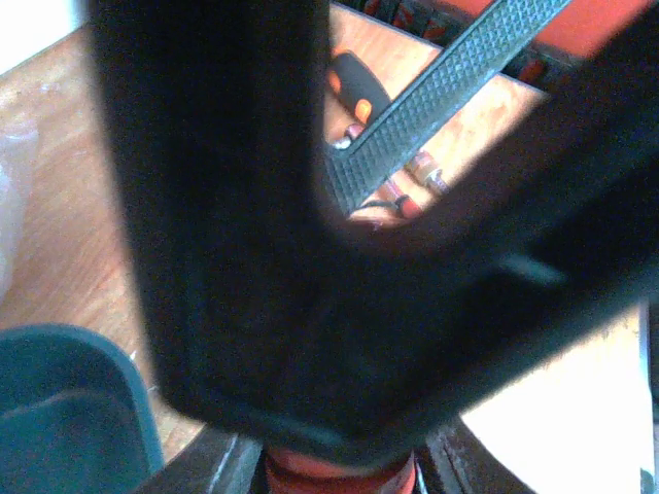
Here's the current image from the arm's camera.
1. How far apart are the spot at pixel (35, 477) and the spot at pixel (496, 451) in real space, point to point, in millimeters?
255 mm
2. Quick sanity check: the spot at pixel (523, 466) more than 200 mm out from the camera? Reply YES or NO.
YES
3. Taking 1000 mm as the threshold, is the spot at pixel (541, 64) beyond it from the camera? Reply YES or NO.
NO
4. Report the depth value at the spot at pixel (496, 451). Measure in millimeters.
248 mm
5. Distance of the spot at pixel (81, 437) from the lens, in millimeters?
209 mm
